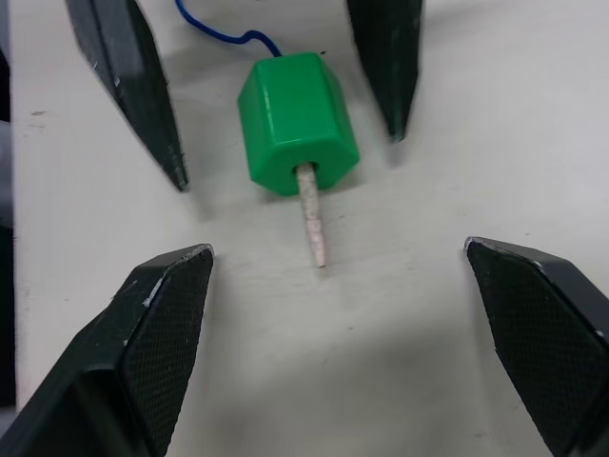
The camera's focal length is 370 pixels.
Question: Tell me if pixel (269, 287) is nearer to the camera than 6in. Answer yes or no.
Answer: Yes

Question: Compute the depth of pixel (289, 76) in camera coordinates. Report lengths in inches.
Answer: 4.0in

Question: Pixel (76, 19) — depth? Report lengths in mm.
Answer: 90mm

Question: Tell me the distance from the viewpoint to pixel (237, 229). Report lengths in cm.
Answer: 11.1cm

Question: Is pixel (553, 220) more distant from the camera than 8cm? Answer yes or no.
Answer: Yes

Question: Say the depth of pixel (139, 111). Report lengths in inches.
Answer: 3.6in

